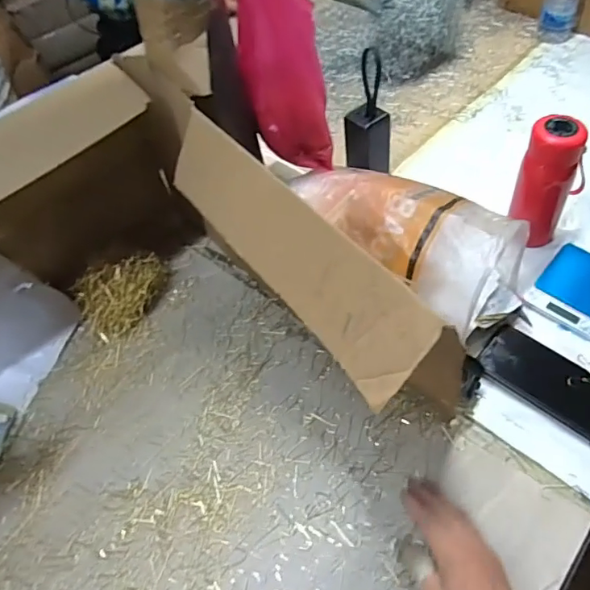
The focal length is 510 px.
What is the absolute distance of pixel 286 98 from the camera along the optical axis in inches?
24.33

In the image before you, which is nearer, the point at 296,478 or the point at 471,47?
the point at 296,478

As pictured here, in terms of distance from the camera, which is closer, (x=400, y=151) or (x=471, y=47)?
(x=400, y=151)

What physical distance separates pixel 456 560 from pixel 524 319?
0.31 meters

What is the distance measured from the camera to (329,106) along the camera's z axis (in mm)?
970

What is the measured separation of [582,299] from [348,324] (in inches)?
15.22

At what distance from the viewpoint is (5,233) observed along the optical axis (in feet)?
2.16

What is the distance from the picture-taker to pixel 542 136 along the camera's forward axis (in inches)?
23.28

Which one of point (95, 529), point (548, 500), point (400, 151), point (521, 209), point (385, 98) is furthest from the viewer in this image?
point (385, 98)

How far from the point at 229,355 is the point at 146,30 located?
1.239 feet

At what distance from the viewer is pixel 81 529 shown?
1.838 feet

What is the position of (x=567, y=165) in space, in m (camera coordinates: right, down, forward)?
(0.345, -0.164, 0.603)

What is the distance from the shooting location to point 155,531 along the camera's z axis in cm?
54.6

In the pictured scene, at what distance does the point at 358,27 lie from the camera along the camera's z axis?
3.844 feet

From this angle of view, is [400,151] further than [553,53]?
No

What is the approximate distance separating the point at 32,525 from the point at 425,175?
70.3 centimetres

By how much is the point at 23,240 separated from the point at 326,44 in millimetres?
777

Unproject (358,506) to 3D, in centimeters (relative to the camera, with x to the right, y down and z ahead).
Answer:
(6.7, 21.9, 52.2)

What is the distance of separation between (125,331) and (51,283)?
0.12 meters

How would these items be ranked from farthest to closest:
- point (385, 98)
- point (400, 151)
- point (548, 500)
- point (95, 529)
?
1. point (385, 98)
2. point (400, 151)
3. point (95, 529)
4. point (548, 500)

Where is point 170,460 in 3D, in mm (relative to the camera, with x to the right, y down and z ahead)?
(-136, 184, 586)

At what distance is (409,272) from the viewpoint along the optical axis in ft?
1.92

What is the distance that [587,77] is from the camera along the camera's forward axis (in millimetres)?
934
